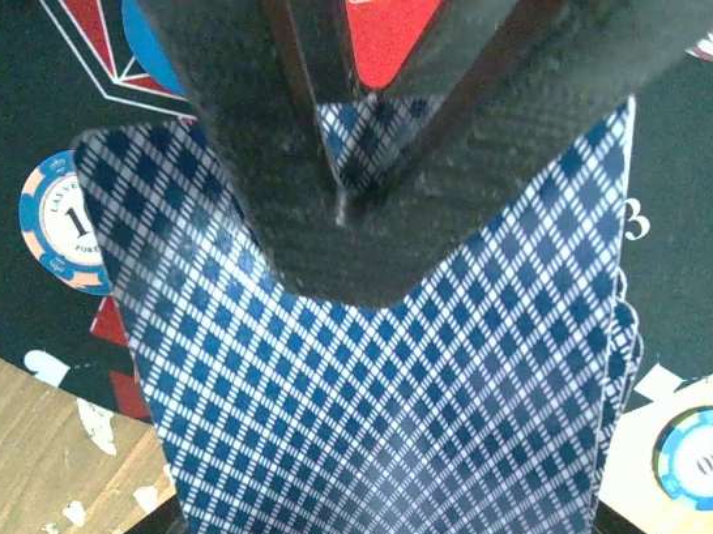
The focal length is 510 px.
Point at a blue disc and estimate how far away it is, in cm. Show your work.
Location: (56, 229)
Edge pixels: (39, 167), (75, 288)
Size in the image = √((75 − 39)² + (288 − 167)²) = 126 px
Physical size ≈ 3.7 cm
Distance from the camera = focal length × physical size / size in the image = 510 × 3.7 / 126 = 15.0 cm
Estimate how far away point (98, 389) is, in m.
0.176
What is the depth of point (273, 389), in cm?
6.2
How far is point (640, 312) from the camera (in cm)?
17.7
